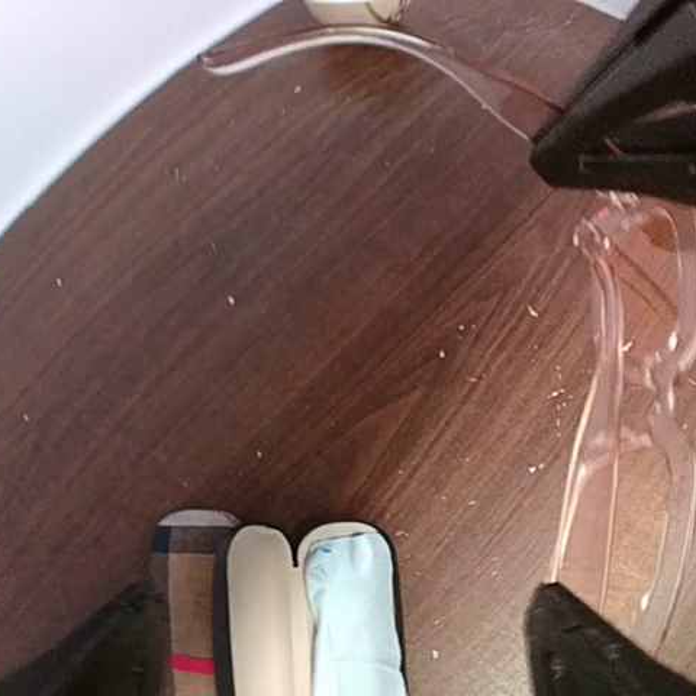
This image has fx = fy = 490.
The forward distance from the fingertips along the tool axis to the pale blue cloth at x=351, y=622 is 4.0 inches.
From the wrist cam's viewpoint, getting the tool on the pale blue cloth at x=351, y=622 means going down.
